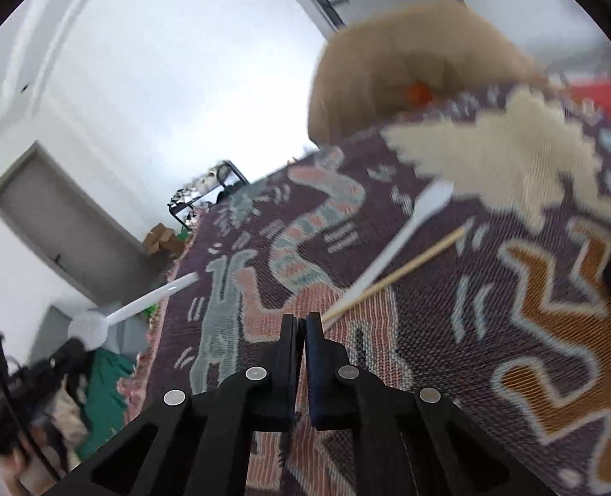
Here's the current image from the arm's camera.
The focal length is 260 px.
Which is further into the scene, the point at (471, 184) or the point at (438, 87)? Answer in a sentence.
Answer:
I think the point at (438, 87).
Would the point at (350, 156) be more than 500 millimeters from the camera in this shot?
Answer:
Nope
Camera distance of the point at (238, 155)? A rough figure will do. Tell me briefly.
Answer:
Approximately 1750 millimeters.
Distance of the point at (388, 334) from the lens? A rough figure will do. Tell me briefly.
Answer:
Close to 164 millimeters.
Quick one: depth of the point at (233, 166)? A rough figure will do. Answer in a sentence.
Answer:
It's about 1790 millimeters away.
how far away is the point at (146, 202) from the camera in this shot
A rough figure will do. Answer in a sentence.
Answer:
It's roughly 2139 millimeters from the lens.
